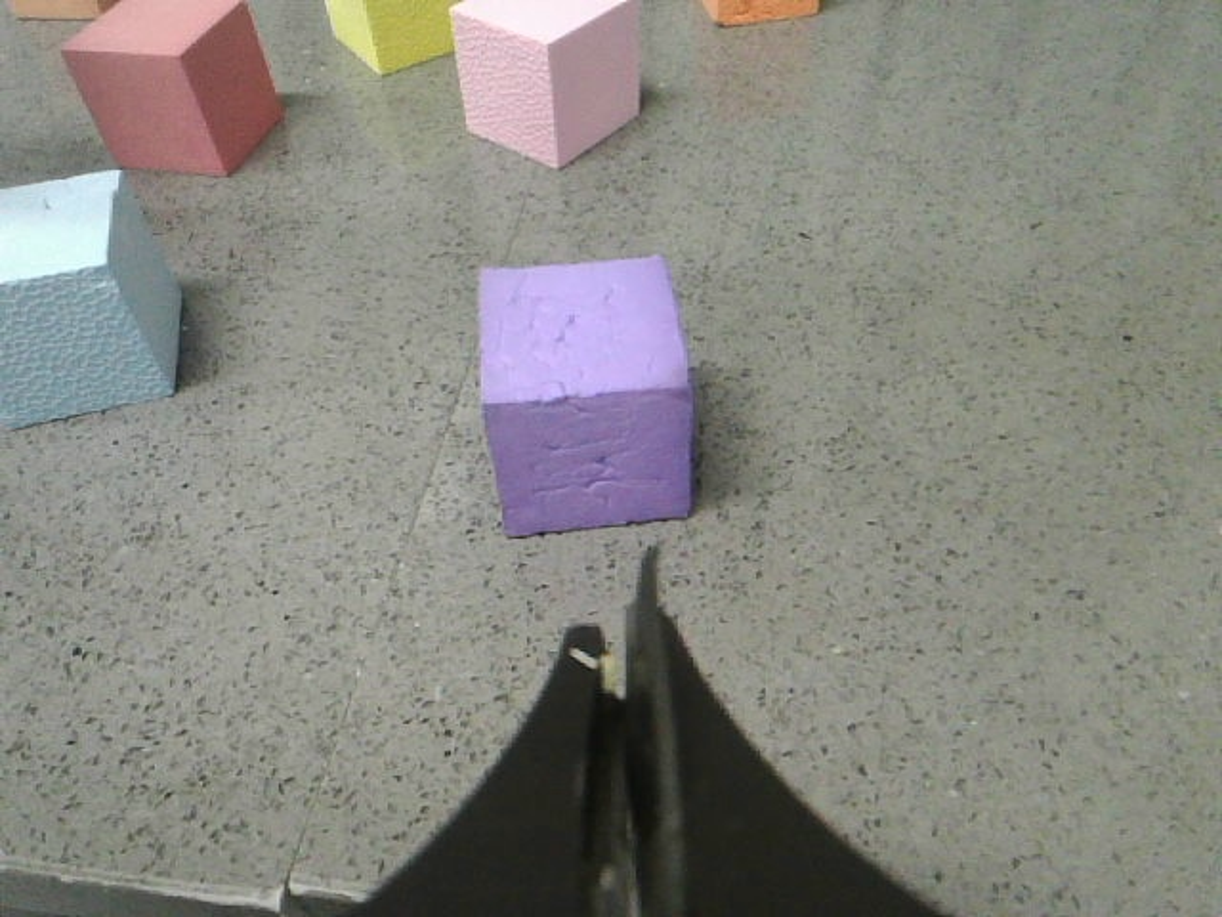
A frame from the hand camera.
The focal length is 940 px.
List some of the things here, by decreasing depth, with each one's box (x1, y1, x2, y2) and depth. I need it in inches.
pink cube: [63, 0, 283, 176]; 16.5 in
pink cube: [451, 0, 640, 168]; 16.1 in
light blue cube: [0, 170, 181, 428]; 12.3 in
purple cube: [479, 256, 695, 537]; 10.0 in

